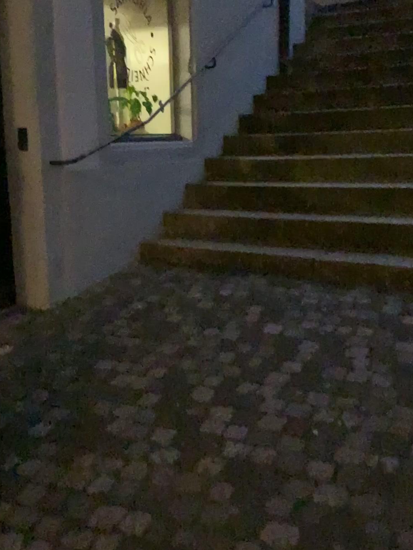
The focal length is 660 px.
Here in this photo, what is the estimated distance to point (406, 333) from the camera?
299cm

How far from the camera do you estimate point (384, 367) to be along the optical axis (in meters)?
2.70

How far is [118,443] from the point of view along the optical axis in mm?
2391

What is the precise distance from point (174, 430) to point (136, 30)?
3015 millimetres

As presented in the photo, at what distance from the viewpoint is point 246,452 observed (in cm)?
226

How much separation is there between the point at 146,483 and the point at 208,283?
1827 millimetres

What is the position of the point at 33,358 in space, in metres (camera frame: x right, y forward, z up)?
(-0.80, 3.13, -0.39)

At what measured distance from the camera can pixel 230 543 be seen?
1871mm

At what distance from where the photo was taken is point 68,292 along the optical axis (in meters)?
3.82

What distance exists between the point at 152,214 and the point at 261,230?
0.78 metres

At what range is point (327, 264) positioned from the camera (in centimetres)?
383

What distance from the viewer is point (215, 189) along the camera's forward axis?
4934mm

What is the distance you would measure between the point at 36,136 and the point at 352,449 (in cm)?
226

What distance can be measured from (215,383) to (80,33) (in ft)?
7.06

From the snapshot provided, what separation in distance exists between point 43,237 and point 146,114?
1.55 m

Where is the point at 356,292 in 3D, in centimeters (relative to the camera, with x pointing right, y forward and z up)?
(80, 354, -10)

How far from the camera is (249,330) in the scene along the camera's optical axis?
3.20m

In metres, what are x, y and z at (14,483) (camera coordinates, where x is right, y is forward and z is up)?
(-0.62, 2.23, -0.68)
